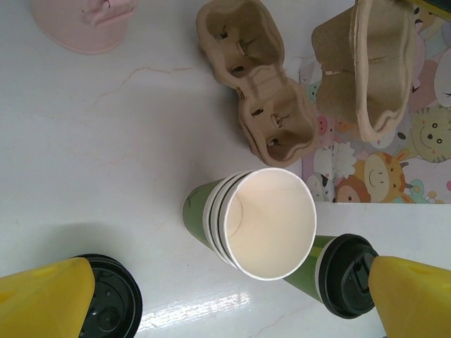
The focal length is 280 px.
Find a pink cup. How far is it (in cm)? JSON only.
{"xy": [87, 26], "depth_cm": 24.3}
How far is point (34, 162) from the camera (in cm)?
26.6
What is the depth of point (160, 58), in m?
0.333
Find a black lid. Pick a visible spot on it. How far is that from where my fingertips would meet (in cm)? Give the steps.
Where the fingertips would meet: at (230, 271), depth: about 9.4 cm
Black lid: at (347, 263), depth: about 27.8 cm
Ahead = object depth - fingertip depth = 27.8 - 9.4 = 18.4 cm
Right of the fingertips: about 12.1 cm
Down from the fingertips: about 6.1 cm
Distance = sqrt(ahead^2 + right^2 + down^2) = sqrt(18.4^2 + 12.1^2 + 6.1^2) = 22.9 cm
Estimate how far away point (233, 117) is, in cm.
37.3
